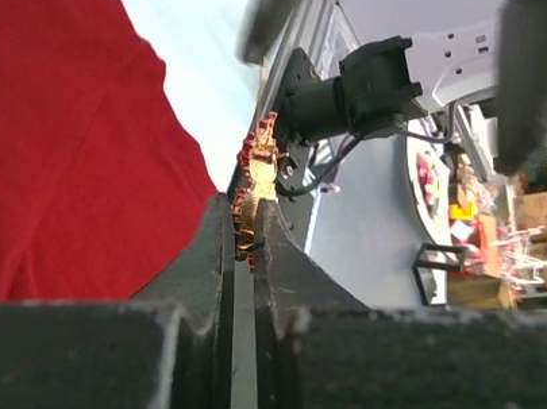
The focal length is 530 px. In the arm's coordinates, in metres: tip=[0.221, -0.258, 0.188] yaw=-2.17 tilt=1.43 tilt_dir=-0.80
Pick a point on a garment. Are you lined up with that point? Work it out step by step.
Garment: pixel (6, 155)
Going straight down, the gripper lands at: (245, 208)
Gap right in the image ≈ 0.022 m, ignoring height (the point only appears left of the landing spot because of the viewpoint)
Gap up in the image ≈ 0.072 m
Image right, in the arm's axes = (cos(yaw), sin(yaw)) = (cos(-2.17), sin(-2.17)) = (-0.564, -0.826)
Image up, in the arm's axes = (-sin(yaw), cos(yaw)) = (0.826, -0.564)
Move = gap right × image right + gap up × image up = 0.022 × (-0.564, -0.826) + 0.072 × (0.826, -0.564) = (0.047, -0.059) m
New position = tip + move = (0.221, -0.258) + (0.047, -0.059) = (0.268, -0.317) m
Distance to move = √(0.047² + (-0.059)²) = 0.075 m
Lined up (within 0.02 m)? 0.075 ≥ 0.02, so no
